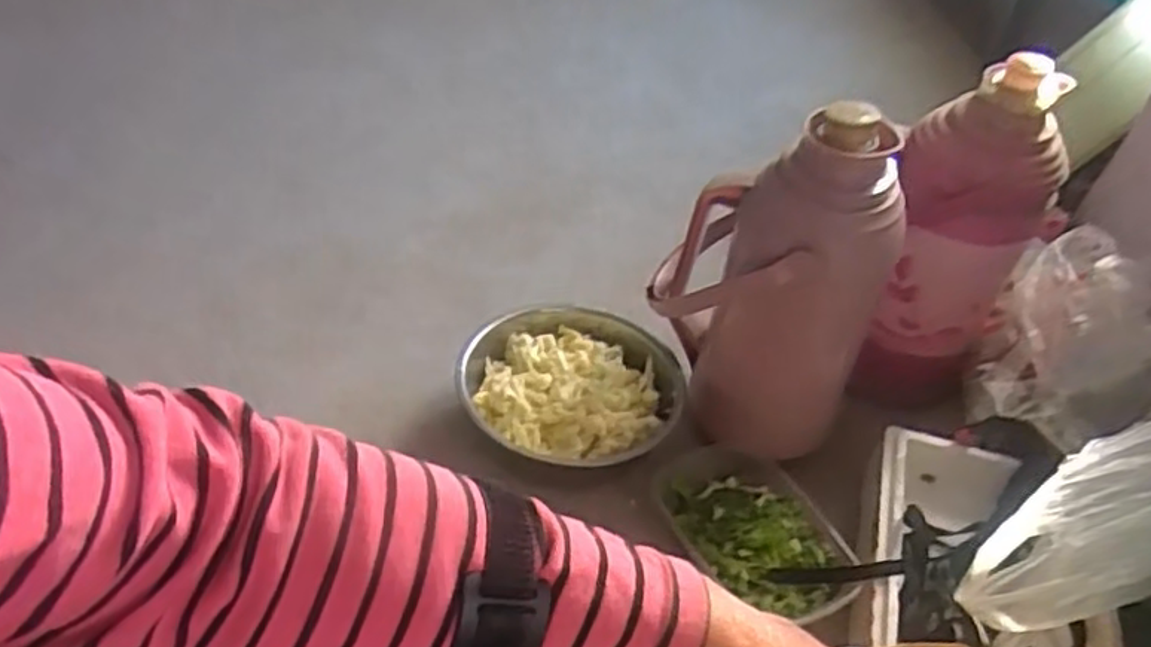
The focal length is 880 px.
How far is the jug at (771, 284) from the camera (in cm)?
84.5
